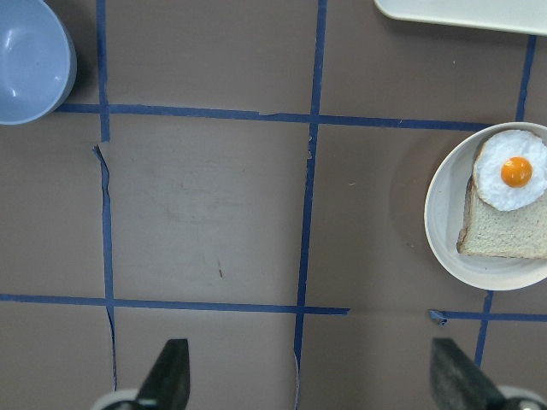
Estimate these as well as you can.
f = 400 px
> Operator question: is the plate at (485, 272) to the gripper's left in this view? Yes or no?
no
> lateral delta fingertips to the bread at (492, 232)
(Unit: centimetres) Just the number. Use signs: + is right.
24.7
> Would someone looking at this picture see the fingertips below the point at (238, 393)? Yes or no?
no
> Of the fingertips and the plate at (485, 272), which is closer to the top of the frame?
the plate at (485, 272)
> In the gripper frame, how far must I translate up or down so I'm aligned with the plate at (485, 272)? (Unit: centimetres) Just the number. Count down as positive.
6.1
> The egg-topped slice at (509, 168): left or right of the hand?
right
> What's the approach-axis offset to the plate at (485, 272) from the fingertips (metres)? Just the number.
0.329
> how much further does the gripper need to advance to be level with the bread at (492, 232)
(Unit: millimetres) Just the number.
312
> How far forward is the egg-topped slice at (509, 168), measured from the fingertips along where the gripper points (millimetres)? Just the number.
291
